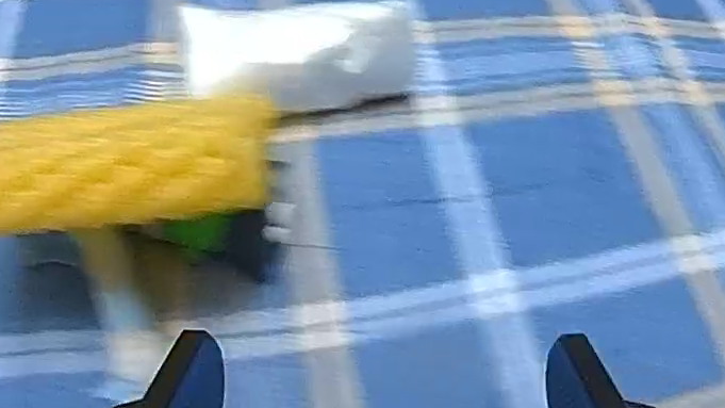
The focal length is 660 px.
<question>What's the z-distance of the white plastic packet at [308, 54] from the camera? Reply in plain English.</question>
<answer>The range from the camera to the white plastic packet at [308, 54] is 7.2 inches.</answer>
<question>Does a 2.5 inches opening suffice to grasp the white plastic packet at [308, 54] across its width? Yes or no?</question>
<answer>yes</answer>
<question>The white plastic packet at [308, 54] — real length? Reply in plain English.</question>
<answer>The length of the white plastic packet at [308, 54] is about 2.7 inches.</answer>
